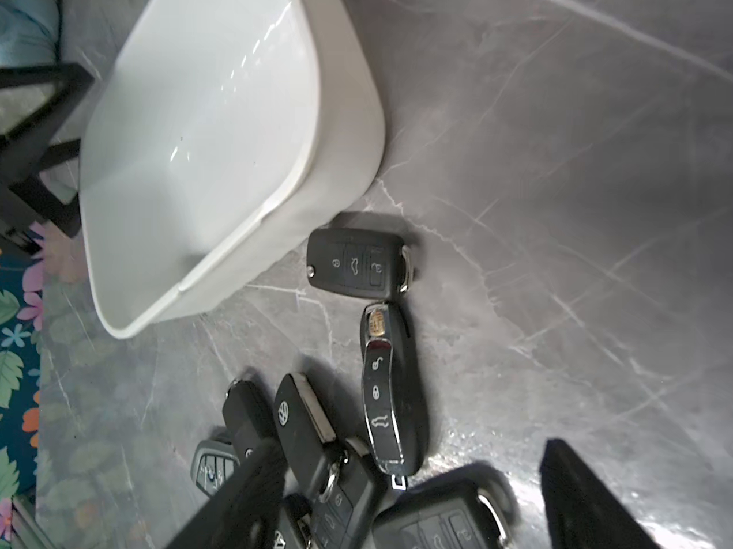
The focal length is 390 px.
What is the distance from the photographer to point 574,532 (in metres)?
0.078

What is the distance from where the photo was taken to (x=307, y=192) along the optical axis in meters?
0.166

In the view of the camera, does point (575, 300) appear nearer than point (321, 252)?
Yes

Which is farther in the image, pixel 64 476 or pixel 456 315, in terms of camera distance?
pixel 64 476

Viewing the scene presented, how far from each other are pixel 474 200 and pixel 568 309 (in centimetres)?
6.1

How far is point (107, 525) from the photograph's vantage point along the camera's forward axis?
1.496 ft

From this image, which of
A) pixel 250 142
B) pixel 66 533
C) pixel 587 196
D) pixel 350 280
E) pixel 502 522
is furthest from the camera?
pixel 66 533

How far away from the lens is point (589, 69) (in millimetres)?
146

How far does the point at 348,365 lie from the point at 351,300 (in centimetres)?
3.6

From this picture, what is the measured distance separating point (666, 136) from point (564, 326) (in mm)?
78

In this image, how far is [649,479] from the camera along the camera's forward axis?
0.142 meters

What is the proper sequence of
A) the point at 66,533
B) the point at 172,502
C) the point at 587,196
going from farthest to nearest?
1. the point at 66,533
2. the point at 172,502
3. the point at 587,196

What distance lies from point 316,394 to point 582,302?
15.7 centimetres

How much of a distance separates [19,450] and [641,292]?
854mm

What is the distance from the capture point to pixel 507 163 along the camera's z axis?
6.66 inches

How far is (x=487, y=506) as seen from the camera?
0.575ft

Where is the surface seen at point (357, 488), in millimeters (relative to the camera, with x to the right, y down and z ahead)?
(-3, 104, 214)

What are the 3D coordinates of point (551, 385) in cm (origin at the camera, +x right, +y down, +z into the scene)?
(7.9, 4.3, 16.3)

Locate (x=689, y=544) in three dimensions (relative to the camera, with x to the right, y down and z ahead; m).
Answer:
(0.114, 0.089, 0.136)

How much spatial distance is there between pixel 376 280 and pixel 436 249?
0.111 ft

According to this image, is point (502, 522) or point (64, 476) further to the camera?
point (64, 476)

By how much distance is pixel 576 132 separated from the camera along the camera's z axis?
0.494ft

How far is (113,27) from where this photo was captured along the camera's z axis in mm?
443
